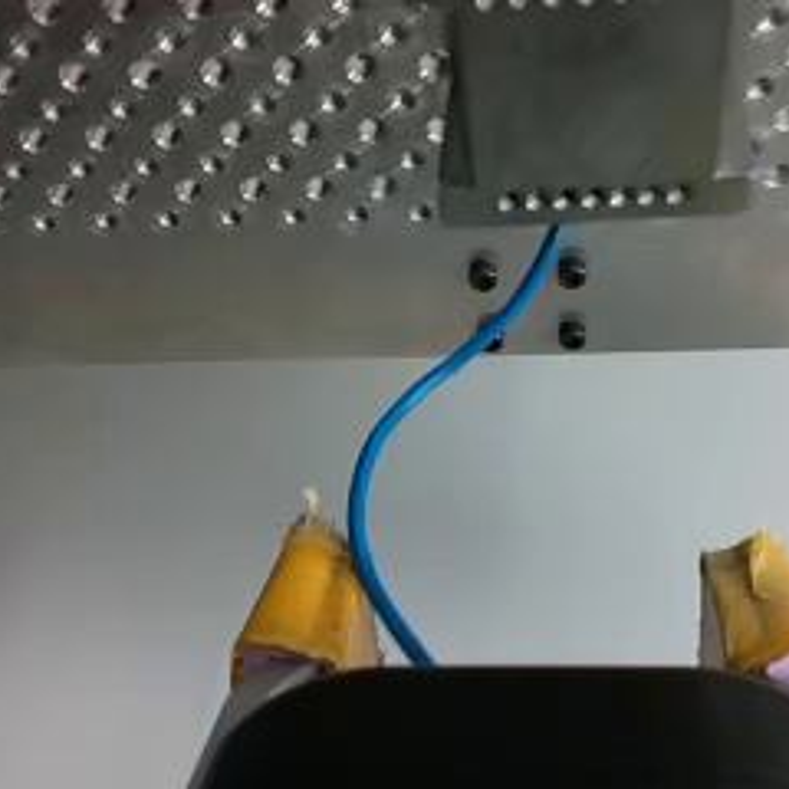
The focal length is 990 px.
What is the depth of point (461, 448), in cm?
67.4
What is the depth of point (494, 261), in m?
0.331
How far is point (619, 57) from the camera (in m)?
0.272
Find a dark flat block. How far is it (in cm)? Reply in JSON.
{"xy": [586, 106], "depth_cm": 28.4}
